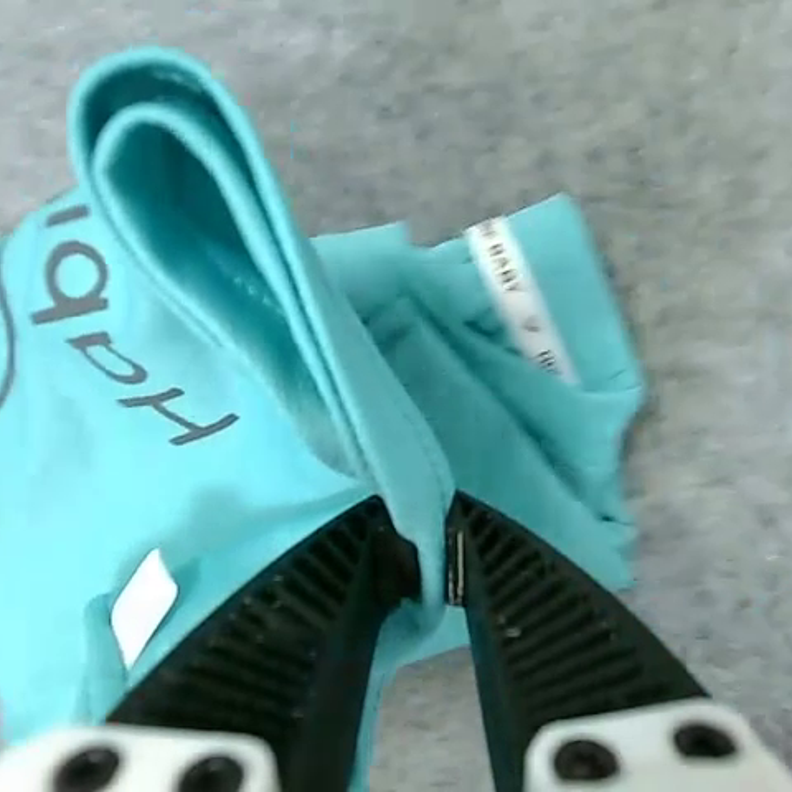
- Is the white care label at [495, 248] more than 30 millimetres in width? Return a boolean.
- False
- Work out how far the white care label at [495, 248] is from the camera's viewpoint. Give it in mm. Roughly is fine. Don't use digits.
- Two hundred sixteen millimetres
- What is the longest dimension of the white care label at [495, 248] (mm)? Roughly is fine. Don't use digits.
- Forty-eight millimetres
